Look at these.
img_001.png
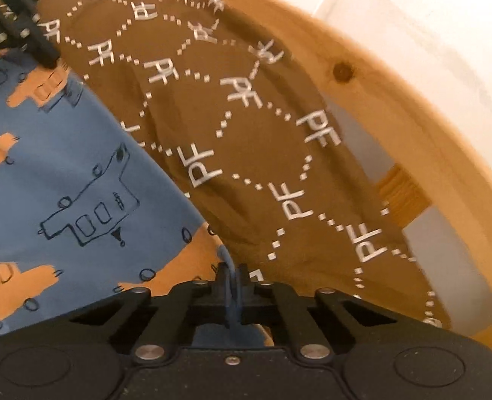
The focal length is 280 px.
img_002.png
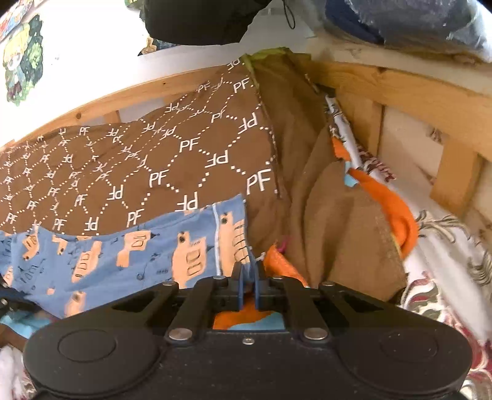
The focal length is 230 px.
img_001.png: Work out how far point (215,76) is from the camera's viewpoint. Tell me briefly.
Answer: It's roughly 230 mm from the lens.
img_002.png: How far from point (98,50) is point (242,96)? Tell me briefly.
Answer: Somewhere around 535 mm.
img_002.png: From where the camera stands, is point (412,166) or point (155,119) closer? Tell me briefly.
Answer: Point (412,166), it seems.
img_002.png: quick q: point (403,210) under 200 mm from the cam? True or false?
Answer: true
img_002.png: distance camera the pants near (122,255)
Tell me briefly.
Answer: Looks like 260 mm.
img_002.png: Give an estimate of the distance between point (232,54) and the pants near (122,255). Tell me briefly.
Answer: Around 575 mm, point to point.
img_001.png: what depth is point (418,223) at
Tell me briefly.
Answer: Around 206 mm.
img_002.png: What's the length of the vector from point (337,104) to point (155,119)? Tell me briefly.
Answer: Just about 409 mm.
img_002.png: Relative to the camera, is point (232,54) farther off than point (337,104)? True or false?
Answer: true
